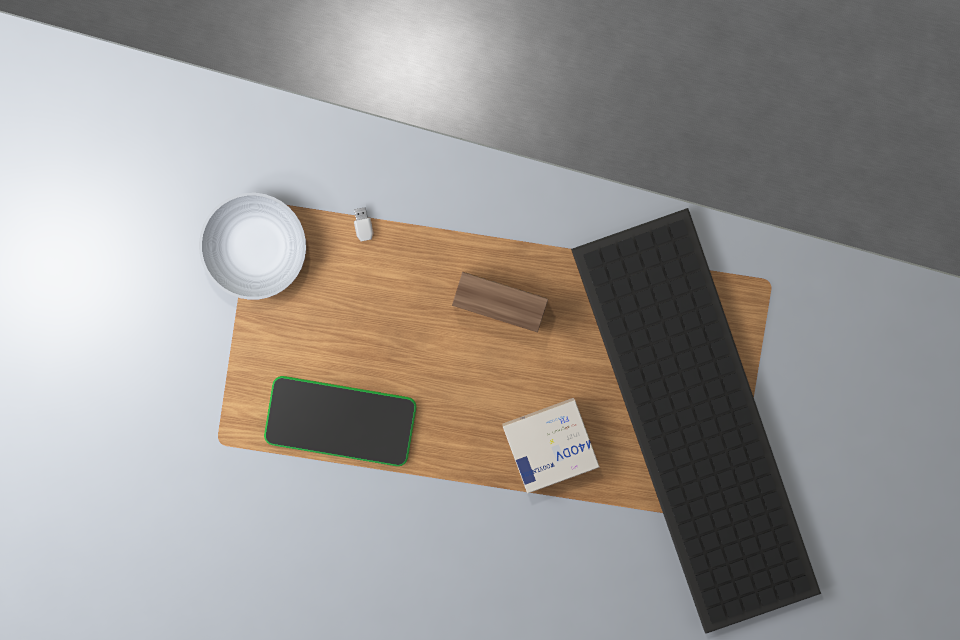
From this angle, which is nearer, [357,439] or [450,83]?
[357,439]

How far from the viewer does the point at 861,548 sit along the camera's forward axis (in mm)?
1543

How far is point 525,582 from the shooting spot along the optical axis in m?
1.544

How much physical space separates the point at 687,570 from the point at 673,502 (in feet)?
0.246

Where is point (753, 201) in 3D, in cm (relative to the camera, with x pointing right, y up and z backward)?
(42.2, 18.3, -222.2)

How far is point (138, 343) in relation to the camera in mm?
1533

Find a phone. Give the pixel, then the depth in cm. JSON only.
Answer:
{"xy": [340, 421], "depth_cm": 152.7}

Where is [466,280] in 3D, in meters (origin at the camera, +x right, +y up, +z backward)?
(-0.014, 0.041, -1.483)

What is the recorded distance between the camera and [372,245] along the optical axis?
152.7 centimetres

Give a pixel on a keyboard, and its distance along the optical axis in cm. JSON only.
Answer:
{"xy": [696, 420], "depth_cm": 152.2}

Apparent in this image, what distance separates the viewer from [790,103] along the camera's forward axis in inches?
87.23

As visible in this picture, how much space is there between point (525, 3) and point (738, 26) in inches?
12.94

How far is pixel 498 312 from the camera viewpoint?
1484 millimetres

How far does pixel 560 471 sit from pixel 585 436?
0.148ft

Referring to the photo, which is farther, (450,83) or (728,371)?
(450,83)

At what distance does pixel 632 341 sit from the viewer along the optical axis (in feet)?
4.980

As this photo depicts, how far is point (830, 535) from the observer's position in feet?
5.060

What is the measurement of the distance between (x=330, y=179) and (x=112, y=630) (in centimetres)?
53.7
